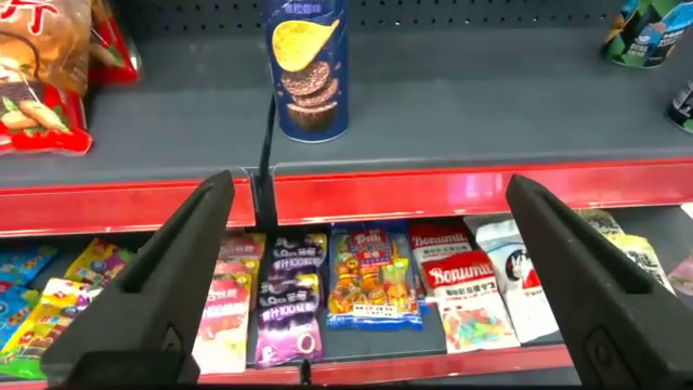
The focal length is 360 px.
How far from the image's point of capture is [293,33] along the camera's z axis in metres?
0.243

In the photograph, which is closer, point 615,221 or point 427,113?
point 427,113

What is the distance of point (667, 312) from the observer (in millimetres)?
73

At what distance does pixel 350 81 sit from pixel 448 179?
0.171 m

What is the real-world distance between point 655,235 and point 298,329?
2.562 ft

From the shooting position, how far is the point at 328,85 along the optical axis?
0.887ft

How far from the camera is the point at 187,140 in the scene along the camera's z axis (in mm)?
314

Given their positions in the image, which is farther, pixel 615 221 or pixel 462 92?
pixel 615 221

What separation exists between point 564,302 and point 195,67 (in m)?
0.435

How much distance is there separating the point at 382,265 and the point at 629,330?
0.592 meters

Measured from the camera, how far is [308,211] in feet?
0.933

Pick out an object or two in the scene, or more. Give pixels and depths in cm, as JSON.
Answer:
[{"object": "blue can", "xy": [309, 65], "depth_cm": 25.7}]

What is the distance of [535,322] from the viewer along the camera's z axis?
611 millimetres

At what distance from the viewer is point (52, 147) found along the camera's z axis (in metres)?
0.304

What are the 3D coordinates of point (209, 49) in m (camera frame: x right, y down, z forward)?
(-0.172, -0.192, 0.444)

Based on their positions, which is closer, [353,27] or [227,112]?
[227,112]

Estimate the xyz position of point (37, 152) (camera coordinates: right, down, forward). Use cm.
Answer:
(-26.7, -4.3, 30.4)

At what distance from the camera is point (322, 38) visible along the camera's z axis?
0.245 m
